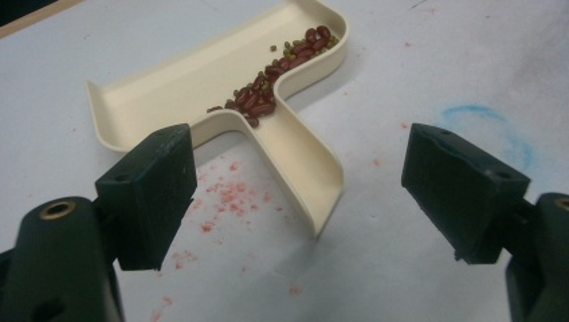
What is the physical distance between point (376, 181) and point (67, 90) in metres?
0.245

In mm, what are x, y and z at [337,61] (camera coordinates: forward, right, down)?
(186, 34, -64)

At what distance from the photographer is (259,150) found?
0.163 meters

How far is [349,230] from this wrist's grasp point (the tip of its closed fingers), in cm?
5.2

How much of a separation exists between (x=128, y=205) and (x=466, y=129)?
161mm

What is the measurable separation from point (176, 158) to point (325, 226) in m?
0.077

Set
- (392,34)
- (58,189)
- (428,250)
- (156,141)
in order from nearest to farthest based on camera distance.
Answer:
(156,141)
(428,250)
(58,189)
(392,34)

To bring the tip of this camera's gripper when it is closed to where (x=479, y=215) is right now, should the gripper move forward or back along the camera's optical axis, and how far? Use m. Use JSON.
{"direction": "back", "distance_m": 0.035}

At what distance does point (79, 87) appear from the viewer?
23.1 cm

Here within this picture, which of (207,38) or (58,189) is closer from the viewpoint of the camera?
(58,189)

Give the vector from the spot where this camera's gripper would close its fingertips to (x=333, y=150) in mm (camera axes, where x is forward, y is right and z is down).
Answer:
(52, 22, -1)

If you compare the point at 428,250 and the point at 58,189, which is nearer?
the point at 428,250

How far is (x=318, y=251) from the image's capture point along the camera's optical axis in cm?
13.1

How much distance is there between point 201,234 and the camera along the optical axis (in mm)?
145

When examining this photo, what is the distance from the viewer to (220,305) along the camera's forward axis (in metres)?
0.125

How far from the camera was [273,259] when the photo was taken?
13.2 centimetres

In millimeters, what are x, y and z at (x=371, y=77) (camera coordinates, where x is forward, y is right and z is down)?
(186, 55, -54)

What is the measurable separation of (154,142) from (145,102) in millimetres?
138

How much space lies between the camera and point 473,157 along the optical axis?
7.7 cm

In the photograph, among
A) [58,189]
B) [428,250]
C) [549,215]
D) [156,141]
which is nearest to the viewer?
[549,215]

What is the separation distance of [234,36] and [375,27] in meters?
0.110

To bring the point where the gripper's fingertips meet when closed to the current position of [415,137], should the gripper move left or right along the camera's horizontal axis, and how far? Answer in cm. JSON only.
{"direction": "right", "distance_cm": 3.8}

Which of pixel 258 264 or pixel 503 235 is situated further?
pixel 258 264

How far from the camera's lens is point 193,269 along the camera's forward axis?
0.446 ft

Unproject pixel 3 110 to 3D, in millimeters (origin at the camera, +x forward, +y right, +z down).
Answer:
(229, -222, -40)

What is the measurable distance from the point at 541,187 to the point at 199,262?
16.1 cm

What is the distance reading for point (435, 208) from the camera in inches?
3.49
